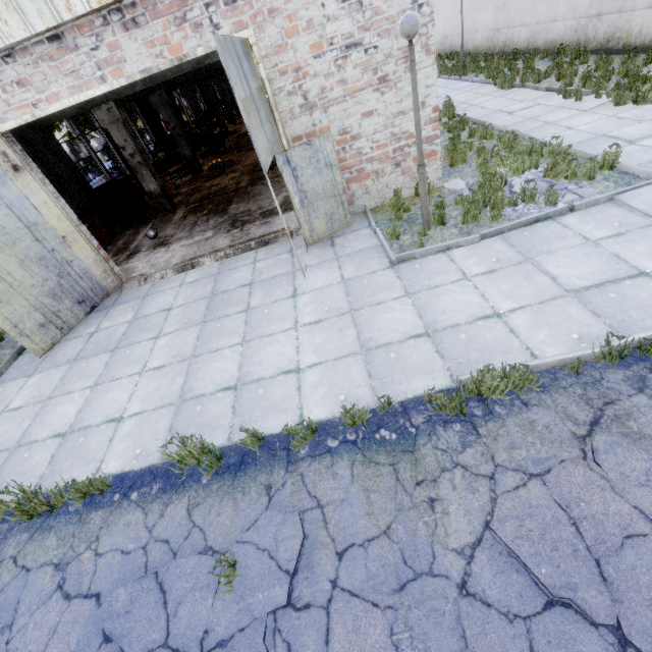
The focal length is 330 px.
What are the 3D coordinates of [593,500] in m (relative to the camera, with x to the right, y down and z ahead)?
(2.29, 1.49, 2.79)

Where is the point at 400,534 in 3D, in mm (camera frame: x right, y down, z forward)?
(690, 1921, 3006)

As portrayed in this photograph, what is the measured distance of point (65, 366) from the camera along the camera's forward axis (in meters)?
6.93

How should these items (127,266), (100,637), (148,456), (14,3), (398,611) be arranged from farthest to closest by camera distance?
1. (127,266)
2. (14,3)
3. (148,456)
4. (100,637)
5. (398,611)

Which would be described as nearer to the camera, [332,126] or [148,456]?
[148,456]

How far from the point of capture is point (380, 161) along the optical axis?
25.9ft

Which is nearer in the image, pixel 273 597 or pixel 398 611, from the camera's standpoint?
pixel 398 611

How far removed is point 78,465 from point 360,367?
4.33 meters

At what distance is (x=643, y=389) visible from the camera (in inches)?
132

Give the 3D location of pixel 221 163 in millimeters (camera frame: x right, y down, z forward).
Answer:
(-5515, -8582, 17219)

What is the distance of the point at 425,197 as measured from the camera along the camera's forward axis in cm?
643

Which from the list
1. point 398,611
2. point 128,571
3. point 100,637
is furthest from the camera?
point 128,571

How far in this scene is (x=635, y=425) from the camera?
3133 mm

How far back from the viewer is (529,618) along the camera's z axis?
94.3 inches

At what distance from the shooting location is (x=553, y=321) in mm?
4293

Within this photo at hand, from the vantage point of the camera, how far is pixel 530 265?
17.1 feet

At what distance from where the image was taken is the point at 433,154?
790 cm

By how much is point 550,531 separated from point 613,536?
1.42 ft

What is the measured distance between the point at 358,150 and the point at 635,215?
5.44 metres

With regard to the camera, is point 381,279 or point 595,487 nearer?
point 595,487

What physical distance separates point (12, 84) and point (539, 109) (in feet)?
45.8

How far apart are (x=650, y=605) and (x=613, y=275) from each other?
12.8 ft

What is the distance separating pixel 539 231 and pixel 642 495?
4.52m
